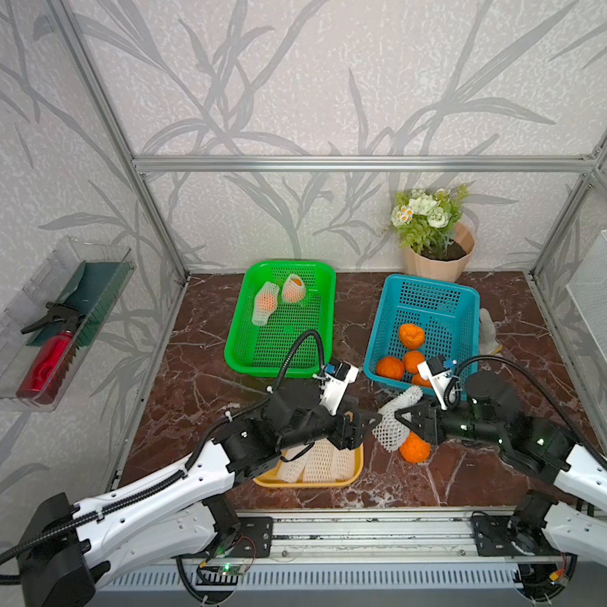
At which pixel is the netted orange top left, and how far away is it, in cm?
(266, 298), 106.9 cm
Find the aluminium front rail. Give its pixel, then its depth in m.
(295, 537), 0.761 m
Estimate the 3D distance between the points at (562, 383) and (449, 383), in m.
0.51
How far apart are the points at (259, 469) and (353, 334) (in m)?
0.59
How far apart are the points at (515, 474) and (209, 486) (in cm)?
66.7
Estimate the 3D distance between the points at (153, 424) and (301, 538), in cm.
44.5
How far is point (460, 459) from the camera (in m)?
0.85
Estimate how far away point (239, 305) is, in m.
1.02
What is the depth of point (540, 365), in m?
1.01
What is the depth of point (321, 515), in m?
0.78
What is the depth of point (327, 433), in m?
0.64
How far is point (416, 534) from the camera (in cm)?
76.3
